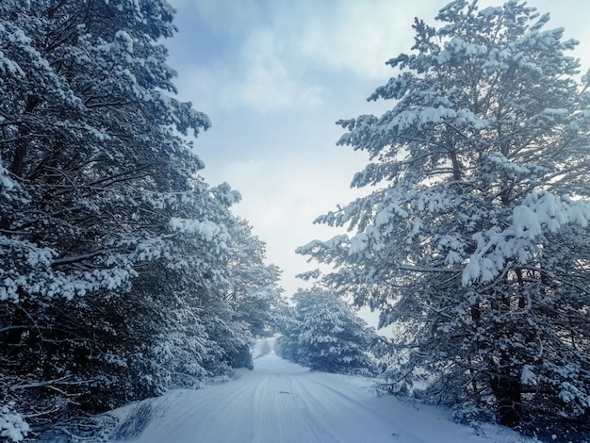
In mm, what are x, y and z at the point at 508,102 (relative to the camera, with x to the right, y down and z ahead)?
(5523, -3085, 7523)

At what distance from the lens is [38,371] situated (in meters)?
6.54

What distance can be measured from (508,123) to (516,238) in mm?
4512

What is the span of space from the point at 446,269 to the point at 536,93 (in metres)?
5.14

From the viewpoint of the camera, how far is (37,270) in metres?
5.12

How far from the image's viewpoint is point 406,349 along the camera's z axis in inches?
360

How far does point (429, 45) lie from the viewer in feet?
26.7

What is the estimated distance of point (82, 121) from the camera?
20.5 feet

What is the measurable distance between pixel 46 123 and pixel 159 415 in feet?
25.8

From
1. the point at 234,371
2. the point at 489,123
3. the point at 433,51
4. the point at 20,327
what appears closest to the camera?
the point at 20,327

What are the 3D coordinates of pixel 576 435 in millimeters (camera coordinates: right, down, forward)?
(5960, 4542, 6160)

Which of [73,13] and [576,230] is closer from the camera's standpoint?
[576,230]

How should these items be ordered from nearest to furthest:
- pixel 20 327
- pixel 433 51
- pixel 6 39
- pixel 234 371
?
pixel 6 39, pixel 20 327, pixel 433 51, pixel 234 371

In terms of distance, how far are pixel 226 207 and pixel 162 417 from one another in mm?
6107

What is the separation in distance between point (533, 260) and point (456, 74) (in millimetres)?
5525

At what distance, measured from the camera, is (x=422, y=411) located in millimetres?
8961

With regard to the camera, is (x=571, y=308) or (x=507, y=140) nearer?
(x=571, y=308)

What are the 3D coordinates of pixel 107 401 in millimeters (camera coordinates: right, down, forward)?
(-5094, 4889, 7918)

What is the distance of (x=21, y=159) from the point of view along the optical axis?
22.4 ft

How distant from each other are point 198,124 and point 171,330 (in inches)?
270

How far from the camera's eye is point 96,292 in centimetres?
656

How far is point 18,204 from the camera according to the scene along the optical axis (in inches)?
232
